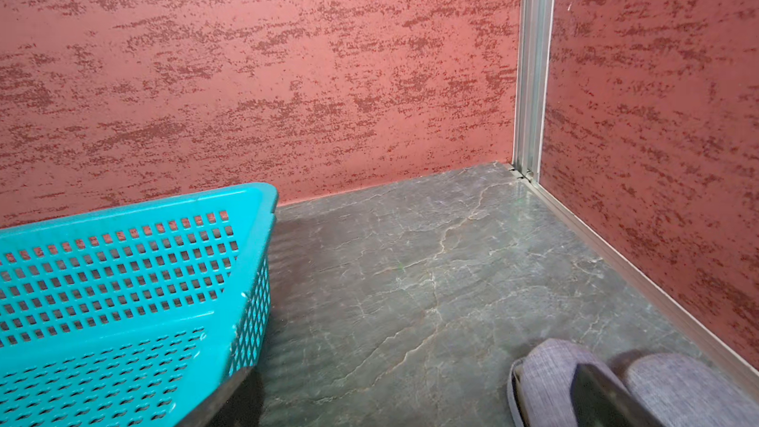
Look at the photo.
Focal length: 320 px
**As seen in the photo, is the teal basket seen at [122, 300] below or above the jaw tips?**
above

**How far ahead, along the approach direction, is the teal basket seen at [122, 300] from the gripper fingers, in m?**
0.152 m

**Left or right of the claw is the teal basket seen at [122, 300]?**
left

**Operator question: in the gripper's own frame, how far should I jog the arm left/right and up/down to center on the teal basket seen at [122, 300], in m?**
0.263 m to the left, 0.108 m down

